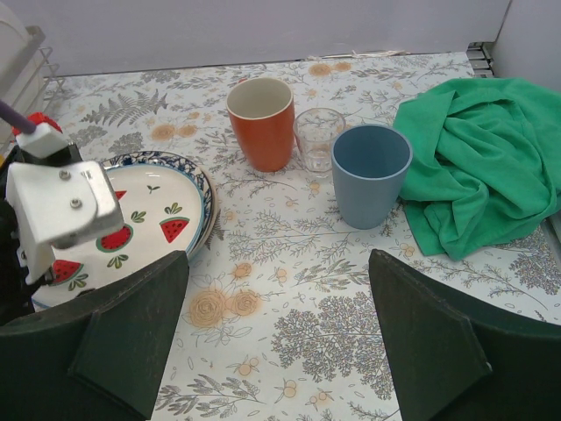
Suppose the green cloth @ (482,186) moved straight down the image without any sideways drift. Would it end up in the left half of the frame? no
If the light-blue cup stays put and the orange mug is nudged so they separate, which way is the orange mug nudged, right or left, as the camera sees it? left
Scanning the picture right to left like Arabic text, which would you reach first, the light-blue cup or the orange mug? the light-blue cup
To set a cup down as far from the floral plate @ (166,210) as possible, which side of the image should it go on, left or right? right
